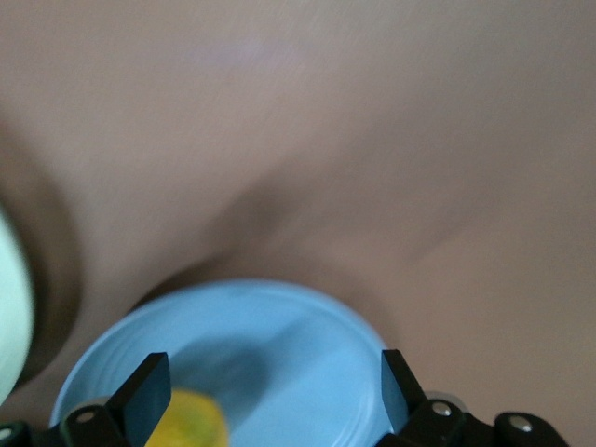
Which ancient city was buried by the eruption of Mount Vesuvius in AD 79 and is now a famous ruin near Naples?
Pompeii
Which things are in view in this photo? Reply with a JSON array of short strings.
["blue dish", "yellow object", "pale mint-green dish", "black gripper jaws", "beige surface"]
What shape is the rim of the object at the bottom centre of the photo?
Round, like a circle
What's the distance from my viewpoint to the blue plate at (279, 345) (m)? No need to be exact. Leave out the unit.
0.22
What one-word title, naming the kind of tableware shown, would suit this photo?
Dishes
